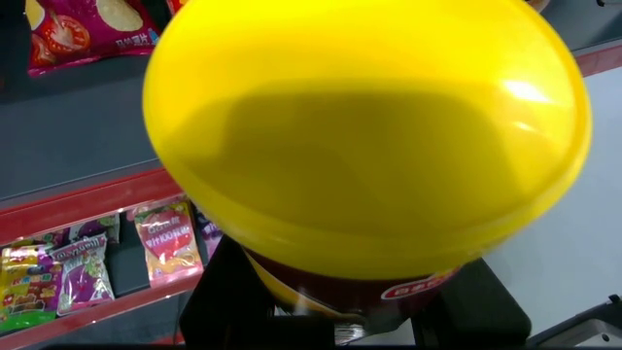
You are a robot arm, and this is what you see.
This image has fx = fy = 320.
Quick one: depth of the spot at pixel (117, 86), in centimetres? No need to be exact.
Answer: 38 centimetres
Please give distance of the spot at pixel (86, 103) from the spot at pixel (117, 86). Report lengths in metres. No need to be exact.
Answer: 0.04 metres
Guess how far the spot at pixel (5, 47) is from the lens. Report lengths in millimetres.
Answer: 409 millimetres
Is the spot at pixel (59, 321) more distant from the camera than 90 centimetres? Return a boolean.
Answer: false
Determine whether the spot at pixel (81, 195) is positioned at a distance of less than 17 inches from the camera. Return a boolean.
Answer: true
